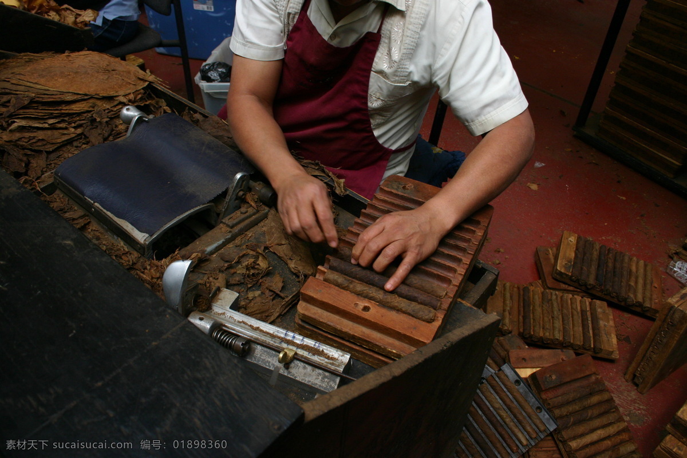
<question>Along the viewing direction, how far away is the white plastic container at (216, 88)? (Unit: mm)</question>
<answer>1585mm</answer>
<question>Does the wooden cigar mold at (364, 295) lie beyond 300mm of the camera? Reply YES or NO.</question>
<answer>YES</answer>
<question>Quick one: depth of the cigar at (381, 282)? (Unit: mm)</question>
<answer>798mm</answer>
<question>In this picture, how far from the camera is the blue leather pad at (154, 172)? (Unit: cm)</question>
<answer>98.0cm</answer>
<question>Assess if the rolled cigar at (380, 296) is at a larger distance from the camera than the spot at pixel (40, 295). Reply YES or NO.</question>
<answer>YES</answer>
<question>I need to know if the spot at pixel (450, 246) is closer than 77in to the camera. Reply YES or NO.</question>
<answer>YES</answer>
